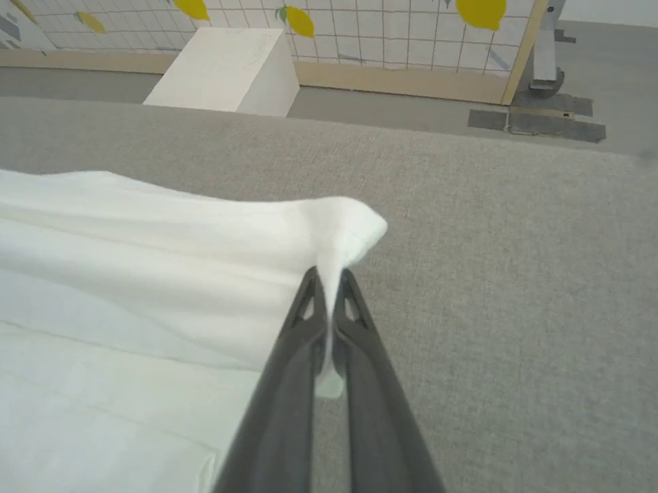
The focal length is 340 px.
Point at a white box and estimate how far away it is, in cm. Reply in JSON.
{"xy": [229, 74], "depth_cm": 66.9}
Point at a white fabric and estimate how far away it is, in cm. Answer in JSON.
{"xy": [38, 401], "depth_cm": 17.4}
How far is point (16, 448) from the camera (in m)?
0.162
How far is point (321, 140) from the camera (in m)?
0.250
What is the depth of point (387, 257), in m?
0.187
